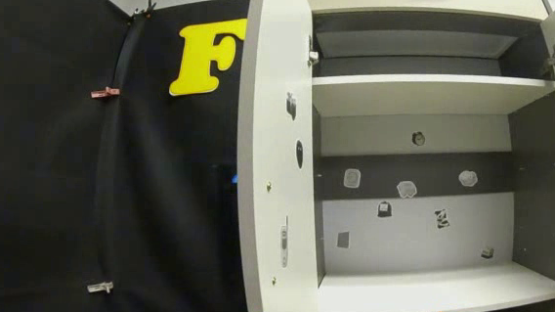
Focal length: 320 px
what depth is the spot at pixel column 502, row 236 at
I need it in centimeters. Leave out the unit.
60.8
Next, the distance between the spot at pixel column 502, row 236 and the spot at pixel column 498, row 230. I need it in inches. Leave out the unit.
0.9
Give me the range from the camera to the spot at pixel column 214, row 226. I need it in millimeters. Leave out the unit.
847
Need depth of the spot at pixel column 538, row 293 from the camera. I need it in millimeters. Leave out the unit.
364
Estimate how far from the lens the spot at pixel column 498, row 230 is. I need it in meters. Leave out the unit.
0.614
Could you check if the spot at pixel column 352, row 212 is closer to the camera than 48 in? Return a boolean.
true
